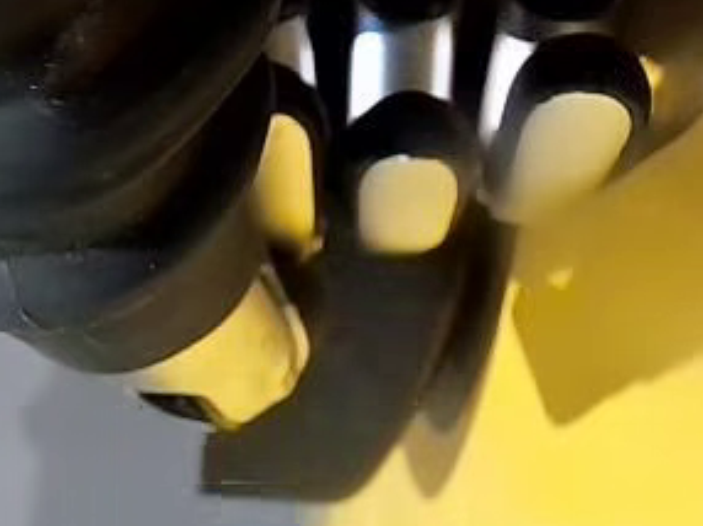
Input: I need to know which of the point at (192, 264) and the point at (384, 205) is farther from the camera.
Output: the point at (384, 205)
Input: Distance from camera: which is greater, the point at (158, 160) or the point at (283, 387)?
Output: the point at (283, 387)
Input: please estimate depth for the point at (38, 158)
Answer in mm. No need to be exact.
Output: approx. 57 millimetres
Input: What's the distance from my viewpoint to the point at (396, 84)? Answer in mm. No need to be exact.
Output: approx. 113 millimetres
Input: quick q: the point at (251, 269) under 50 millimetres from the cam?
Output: no
